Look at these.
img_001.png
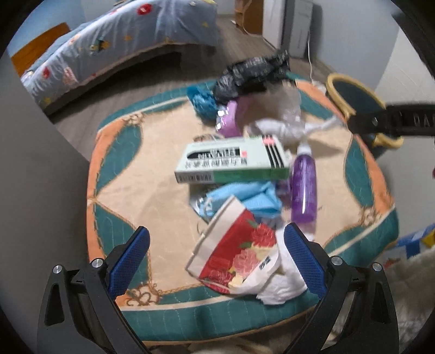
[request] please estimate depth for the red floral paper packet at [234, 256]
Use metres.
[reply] Roughly 0.145 meters.
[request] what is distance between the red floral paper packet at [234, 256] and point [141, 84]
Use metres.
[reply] Roughly 1.002 meters.
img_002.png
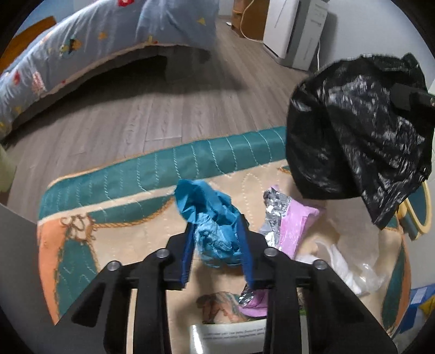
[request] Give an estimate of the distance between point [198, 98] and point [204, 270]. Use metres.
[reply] Roughly 0.607 meters.
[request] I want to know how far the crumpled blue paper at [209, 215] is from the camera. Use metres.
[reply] Roughly 0.118 meters.
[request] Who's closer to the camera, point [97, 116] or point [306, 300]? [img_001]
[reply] Point [306, 300].
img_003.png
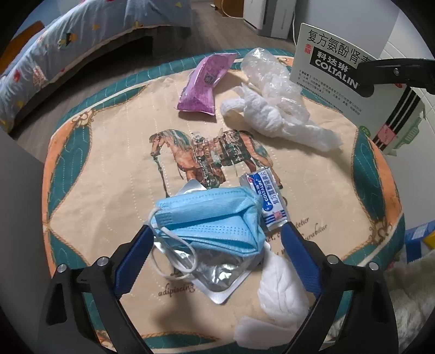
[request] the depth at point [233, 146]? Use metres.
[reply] Roughly 0.174 meters.
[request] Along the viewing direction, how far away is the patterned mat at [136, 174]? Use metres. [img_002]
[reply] Roughly 0.147 meters.
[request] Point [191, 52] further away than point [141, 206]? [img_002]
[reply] Yes.
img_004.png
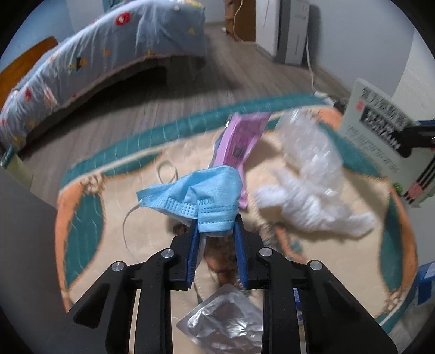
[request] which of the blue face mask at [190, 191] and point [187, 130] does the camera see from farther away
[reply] Point [187, 130].
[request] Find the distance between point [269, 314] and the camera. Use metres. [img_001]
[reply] Roughly 0.135 meters.
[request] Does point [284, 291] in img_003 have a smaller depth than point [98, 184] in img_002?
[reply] Yes.
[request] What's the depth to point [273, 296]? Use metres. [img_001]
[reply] Roughly 0.135 meters.
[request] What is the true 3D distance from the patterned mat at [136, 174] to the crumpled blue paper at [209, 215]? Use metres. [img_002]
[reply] Roughly 0.083 meters.
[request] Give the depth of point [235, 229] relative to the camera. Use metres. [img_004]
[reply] Roughly 0.102 meters.
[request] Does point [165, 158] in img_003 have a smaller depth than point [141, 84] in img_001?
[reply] Yes.
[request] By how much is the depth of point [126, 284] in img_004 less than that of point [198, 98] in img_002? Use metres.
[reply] 0.531 meters.
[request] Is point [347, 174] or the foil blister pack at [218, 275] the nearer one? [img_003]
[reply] The foil blister pack at [218, 275].
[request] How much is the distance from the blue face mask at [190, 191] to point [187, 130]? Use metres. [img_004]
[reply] Roughly 0.119 meters.
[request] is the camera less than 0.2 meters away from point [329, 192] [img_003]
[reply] Yes.
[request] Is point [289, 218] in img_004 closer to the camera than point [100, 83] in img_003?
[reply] Yes.
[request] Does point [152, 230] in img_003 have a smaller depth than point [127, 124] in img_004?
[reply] Yes.
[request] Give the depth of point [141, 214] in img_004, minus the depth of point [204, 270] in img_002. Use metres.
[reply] 0.045 meters.
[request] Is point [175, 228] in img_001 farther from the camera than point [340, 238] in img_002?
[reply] Yes.
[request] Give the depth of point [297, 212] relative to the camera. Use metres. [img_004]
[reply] Roughly 0.135 meters.
